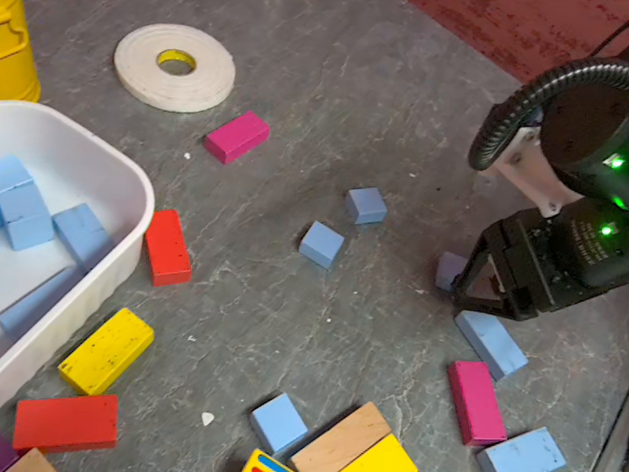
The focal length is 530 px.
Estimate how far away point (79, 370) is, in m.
0.355
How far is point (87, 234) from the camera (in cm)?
41.1
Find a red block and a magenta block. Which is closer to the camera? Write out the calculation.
Red block: pixel (70, 423), depth ≈ 33.7 cm
Magenta block: pixel (238, 137), depth ≈ 51.1 cm
Comparison: 33.7 < 51.1
Closer: red block
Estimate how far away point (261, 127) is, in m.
0.528
